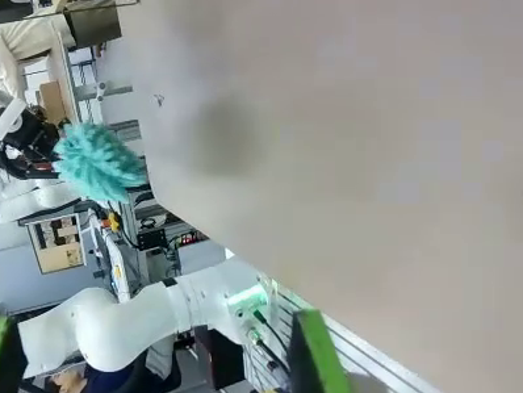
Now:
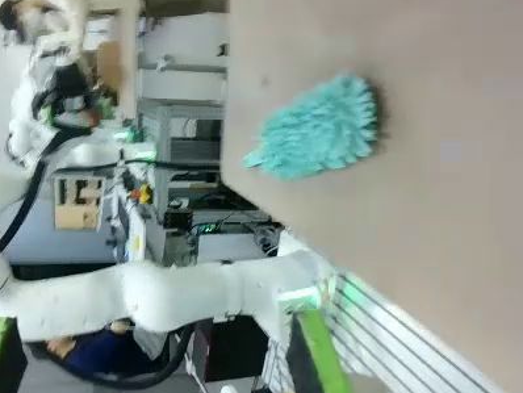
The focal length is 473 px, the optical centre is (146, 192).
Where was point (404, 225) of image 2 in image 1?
[290, 217]
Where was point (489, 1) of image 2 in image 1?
out of view
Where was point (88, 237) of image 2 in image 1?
[79, 273]
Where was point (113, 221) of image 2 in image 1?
[97, 253]
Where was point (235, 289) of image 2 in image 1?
[181, 304]
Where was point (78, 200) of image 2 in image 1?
[57, 240]
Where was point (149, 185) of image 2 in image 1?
[116, 212]
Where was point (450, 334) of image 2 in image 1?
[352, 319]
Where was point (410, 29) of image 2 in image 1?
[250, 21]
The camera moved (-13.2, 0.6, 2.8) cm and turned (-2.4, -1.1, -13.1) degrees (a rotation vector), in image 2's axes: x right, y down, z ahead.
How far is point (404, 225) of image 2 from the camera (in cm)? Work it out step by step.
Match in image 1: (290, 217)
Lens distortion: too large to triangulate
Depth ≈ 48.6 cm
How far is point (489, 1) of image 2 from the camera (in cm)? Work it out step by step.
Match in image 1: out of view, so can't triangulate
Depth ≈ 33.5 cm
